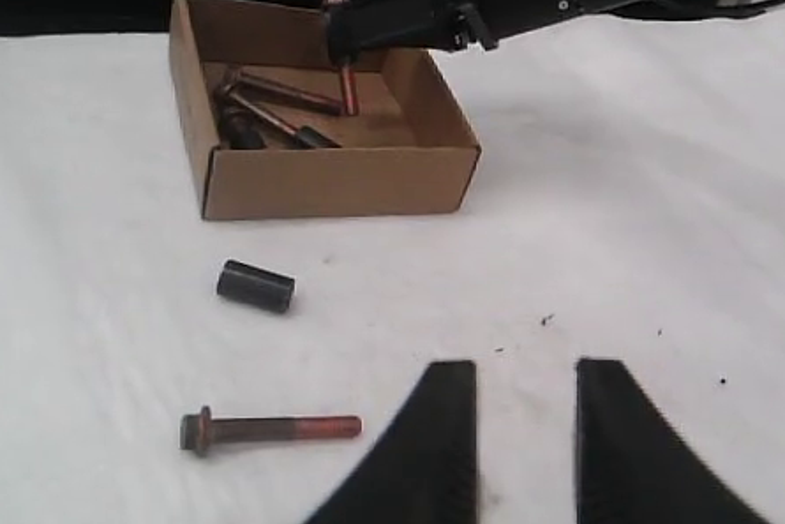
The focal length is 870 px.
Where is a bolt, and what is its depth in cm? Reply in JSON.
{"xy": [203, 431], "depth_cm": 34.9}
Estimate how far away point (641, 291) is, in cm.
52.6
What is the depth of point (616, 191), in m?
0.600
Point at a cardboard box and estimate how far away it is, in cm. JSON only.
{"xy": [406, 157], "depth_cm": 47.6}
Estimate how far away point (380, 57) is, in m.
0.604
